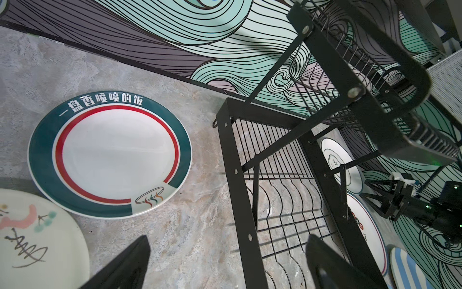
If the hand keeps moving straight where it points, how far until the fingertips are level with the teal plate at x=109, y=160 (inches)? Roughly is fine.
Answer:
6
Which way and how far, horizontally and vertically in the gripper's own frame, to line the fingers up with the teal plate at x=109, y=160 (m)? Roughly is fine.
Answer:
left 0.17, down 0.03
